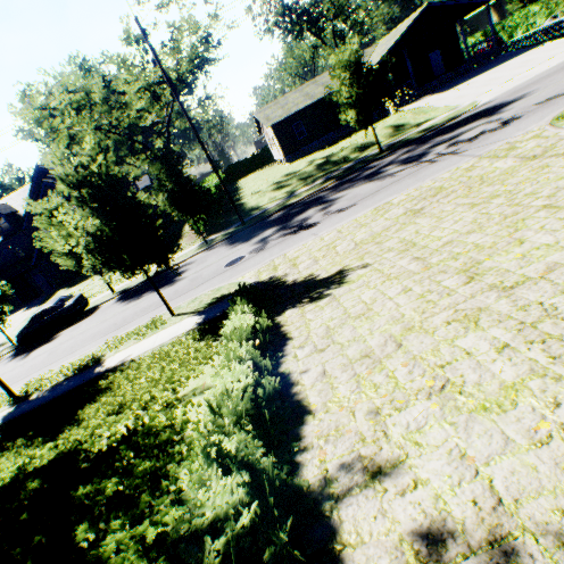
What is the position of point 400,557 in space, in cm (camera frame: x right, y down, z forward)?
(84, 197, 257)

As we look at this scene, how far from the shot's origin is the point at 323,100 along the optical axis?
38.0 metres

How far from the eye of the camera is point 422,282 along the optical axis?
663 cm

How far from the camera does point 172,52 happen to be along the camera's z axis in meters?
25.7

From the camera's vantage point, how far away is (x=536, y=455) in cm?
285

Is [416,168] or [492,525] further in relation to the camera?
[416,168]

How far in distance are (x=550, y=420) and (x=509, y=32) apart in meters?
70.7

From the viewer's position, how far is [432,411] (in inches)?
147

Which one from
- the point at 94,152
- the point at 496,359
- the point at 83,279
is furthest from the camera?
the point at 83,279

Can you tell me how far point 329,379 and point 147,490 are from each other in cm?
269

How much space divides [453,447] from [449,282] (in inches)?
137

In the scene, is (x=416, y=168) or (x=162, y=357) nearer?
(x=162, y=357)

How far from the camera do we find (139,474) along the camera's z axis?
453 cm

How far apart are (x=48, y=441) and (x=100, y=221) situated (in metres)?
5.95

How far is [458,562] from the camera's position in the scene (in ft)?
7.87

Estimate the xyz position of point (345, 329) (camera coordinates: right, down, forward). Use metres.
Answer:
(1.07, 0.82, 6.33)

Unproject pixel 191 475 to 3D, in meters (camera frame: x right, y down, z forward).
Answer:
(-0.86, 1.84, 3.34)

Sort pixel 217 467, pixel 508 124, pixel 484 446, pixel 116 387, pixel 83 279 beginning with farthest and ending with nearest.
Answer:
pixel 83 279, pixel 508 124, pixel 116 387, pixel 217 467, pixel 484 446

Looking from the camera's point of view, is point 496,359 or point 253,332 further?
point 253,332

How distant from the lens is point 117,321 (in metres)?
16.6

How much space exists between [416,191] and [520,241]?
6.98m

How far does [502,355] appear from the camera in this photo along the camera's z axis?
403 centimetres

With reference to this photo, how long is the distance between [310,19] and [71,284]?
2136 inches
